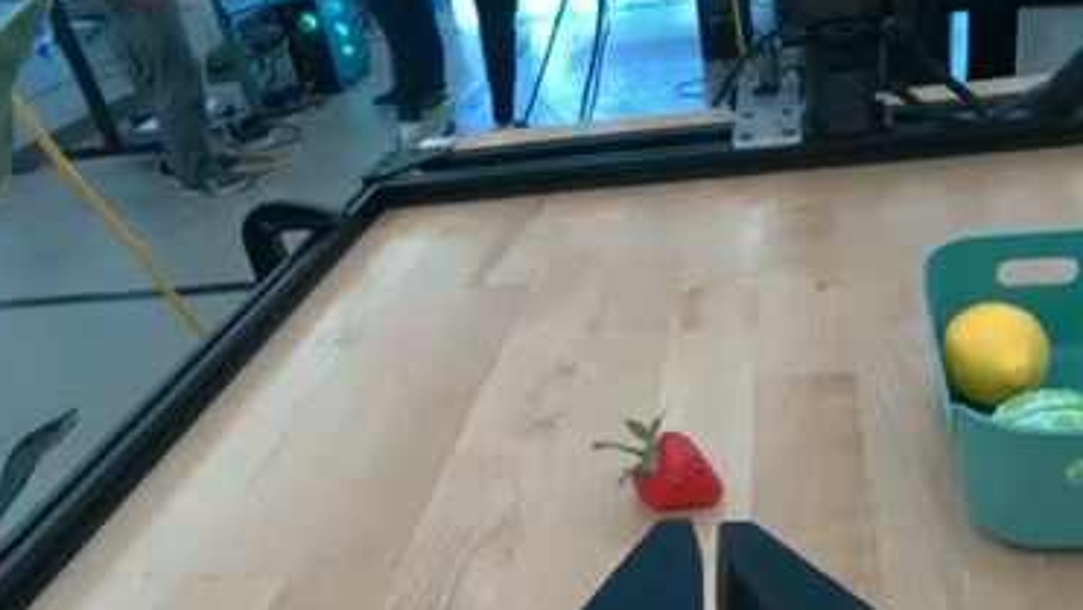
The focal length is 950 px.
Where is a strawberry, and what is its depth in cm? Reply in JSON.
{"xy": [672, 480], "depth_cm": 37.1}
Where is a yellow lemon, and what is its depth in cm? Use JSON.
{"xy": [991, 337], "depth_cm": 38.7}
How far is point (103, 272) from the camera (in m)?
3.042
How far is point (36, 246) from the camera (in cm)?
337.0
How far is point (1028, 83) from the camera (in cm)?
72.0
